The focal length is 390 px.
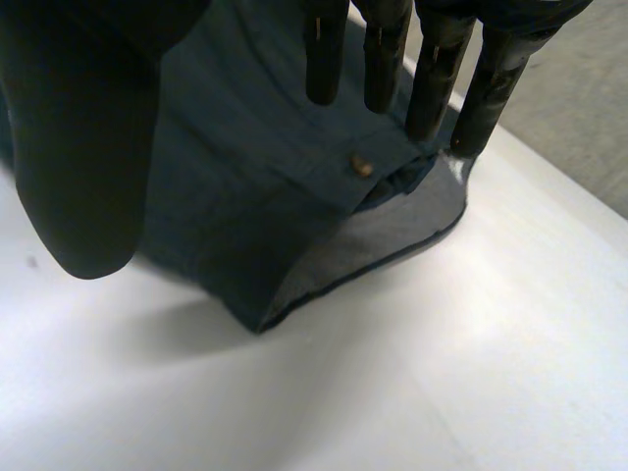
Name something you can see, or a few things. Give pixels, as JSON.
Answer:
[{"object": "small brass-coloured button", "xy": [362, 166]}]

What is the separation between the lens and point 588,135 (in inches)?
22.40

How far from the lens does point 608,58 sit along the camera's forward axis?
542 millimetres

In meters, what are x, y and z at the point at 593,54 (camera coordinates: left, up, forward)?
(-0.410, 0.258, 0.556)

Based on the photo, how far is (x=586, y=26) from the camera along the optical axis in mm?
560

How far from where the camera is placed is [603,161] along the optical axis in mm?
557

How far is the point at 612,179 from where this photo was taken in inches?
21.65

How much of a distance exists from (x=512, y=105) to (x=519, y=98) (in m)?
0.014

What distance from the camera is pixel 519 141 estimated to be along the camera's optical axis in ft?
2.089

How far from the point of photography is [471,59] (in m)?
0.698

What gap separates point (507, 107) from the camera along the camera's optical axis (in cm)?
65.7

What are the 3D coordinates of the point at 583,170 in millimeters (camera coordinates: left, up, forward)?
(-412, 94, 578)
